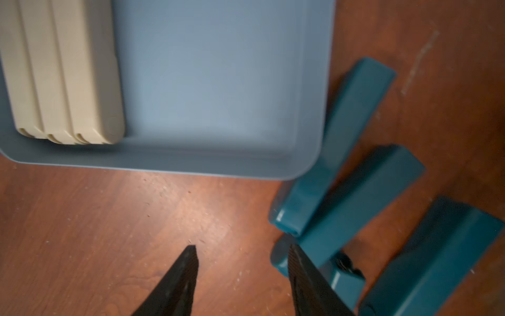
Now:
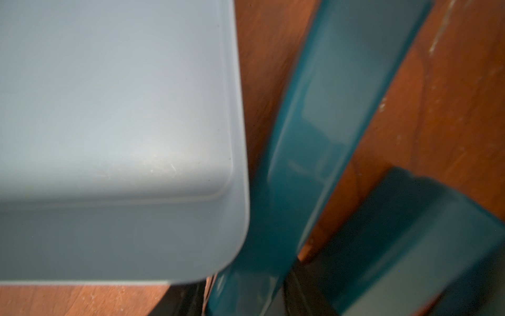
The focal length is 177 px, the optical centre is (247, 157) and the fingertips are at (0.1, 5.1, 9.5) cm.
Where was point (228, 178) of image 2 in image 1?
[290, 147]
